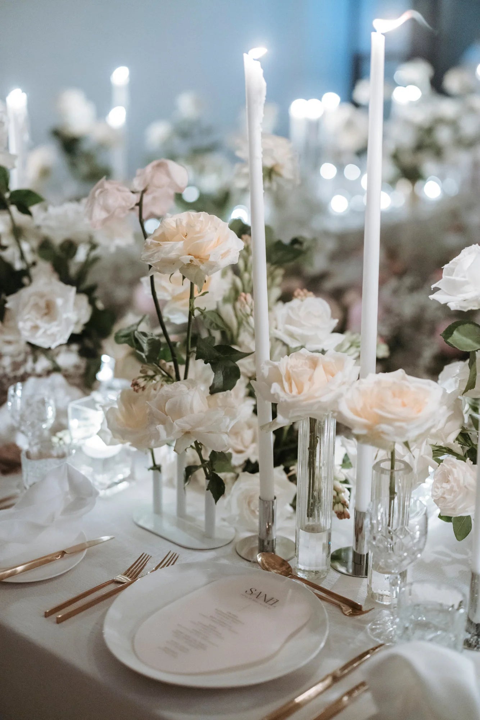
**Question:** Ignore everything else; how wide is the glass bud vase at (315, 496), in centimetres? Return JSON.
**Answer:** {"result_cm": 4.2}

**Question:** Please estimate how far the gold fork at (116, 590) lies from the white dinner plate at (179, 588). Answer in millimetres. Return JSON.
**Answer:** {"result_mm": 78}

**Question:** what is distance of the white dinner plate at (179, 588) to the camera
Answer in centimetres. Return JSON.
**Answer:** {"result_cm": 111.7}

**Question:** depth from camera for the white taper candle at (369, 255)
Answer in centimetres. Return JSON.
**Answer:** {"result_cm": 110.2}

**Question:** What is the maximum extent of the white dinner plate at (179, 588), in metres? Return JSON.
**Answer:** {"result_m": 0.232}

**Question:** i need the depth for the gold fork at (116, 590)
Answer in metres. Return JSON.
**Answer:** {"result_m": 1.140}

